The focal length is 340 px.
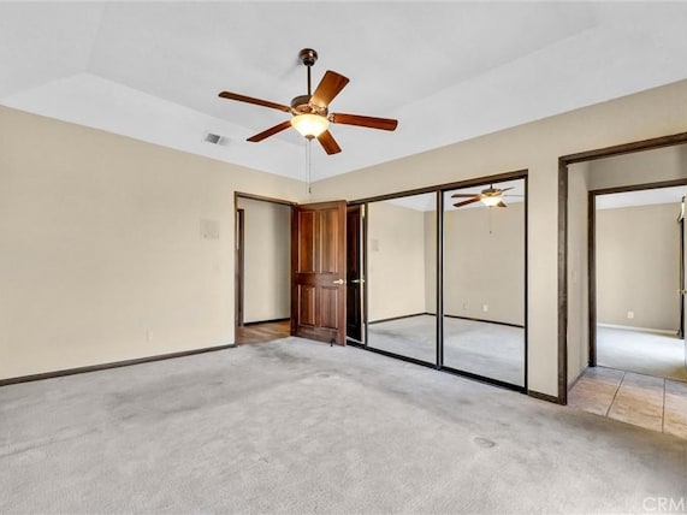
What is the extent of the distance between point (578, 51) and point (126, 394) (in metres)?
4.74

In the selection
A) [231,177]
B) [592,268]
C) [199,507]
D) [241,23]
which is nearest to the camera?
[199,507]

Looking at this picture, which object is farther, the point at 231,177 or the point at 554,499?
the point at 231,177

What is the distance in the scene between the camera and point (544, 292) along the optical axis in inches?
122

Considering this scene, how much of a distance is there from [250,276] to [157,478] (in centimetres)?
505

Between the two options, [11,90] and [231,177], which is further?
[231,177]

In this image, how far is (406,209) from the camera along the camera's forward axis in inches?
283

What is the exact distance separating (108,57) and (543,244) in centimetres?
419

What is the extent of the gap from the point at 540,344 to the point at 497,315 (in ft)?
11.3

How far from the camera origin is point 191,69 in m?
3.16

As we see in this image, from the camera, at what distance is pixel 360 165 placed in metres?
4.95

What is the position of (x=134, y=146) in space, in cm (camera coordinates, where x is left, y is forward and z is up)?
(245, 402, 130)

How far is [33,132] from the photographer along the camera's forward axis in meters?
3.40

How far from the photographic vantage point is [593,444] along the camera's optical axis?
2.26m

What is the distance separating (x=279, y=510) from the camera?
64.9 inches

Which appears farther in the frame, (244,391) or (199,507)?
(244,391)

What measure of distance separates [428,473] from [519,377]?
2.12 m

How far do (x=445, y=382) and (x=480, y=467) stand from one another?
1515 mm

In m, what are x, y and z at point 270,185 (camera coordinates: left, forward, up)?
(1.15, 5.36, 1.12)

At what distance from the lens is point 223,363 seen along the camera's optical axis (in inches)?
160

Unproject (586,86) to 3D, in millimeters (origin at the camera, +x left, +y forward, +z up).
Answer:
(-1987, 2774, 1399)

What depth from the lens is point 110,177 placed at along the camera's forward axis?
12.6 feet

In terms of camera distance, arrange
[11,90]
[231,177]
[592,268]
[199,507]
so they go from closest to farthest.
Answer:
1. [199,507]
2. [11,90]
3. [592,268]
4. [231,177]
